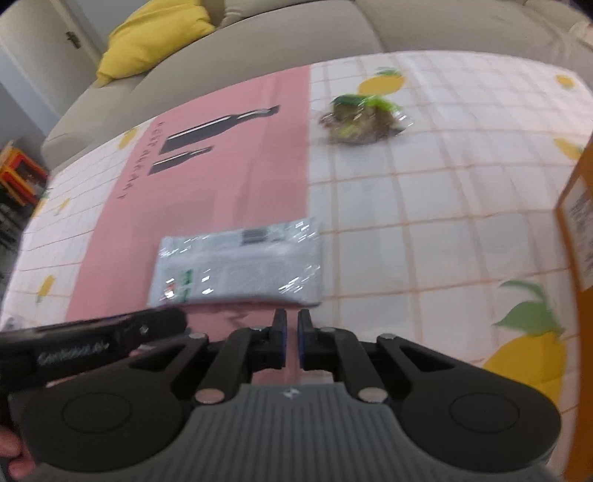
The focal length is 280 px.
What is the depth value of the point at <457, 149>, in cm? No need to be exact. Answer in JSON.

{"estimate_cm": 20}

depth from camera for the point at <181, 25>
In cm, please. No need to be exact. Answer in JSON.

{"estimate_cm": 62}

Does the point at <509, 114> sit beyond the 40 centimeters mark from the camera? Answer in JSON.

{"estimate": false}

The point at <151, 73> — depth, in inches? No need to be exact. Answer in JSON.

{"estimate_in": 26}

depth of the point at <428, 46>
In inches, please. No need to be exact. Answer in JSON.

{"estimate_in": 13}

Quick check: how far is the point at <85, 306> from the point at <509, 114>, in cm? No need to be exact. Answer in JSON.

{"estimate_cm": 51}

